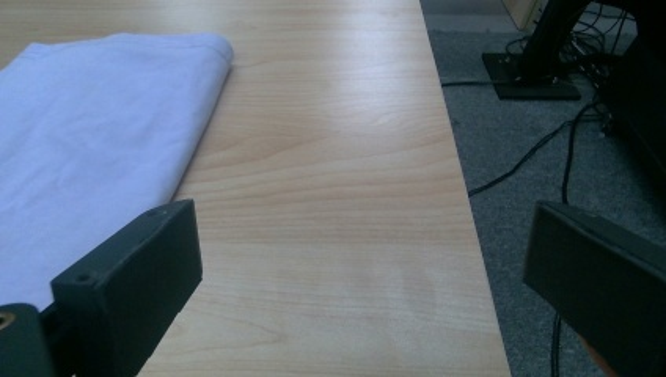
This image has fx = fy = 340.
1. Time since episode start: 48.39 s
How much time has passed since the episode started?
48.39 s have passed since the episode started.
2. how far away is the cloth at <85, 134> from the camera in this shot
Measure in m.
0.222 m
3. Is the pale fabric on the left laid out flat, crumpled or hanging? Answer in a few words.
Laid out flat
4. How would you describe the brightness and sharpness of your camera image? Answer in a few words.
Slightly dim and a bit soft
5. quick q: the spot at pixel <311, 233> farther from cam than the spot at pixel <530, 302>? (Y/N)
N
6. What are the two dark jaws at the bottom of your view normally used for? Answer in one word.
Gripping
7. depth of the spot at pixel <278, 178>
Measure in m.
0.221 m
